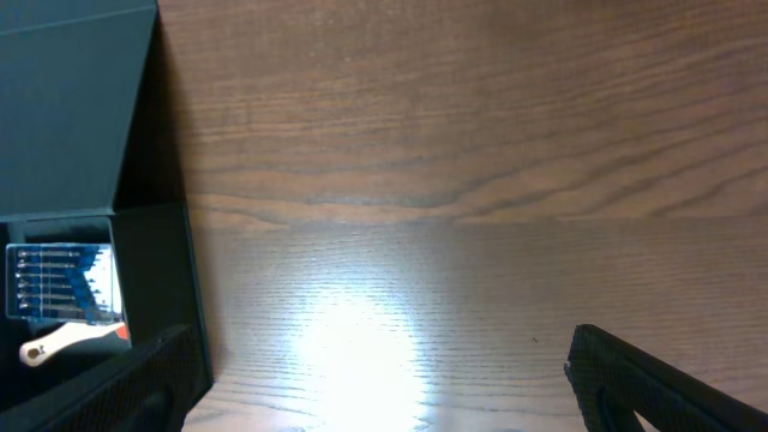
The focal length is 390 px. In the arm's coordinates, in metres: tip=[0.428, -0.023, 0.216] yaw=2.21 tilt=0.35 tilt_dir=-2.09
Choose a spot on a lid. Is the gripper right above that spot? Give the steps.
Lid: pixel (73, 41)
Where the gripper would land: (421, 226)
Offset right in the picture ≈ -0.301 m
Offset up in the picture ≈ 0.154 m
Picture right, in the arm's axes = (cos(yaw), sin(yaw)) = (cos(2.21), sin(2.21)) = (-0.597, 0.803)
Picture up, in the arm's axes = (-sin(yaw), cos(yaw)) = (-0.803, -0.597)
Move = offset right · picture right + offset up · picture up = -0.301 · (-0.597, 0.803) + 0.154 · (-0.803, -0.597) = (0.056, -0.334) m
New position = tip + move = (0.428, -0.023) + (0.056, -0.334) = (0.484, -0.357) m
Length of the move = √(0.056² + (-0.334)²) = 0.339 m
Lined up (within 0.02 m)? 0.339 ≥ 0.02, so no
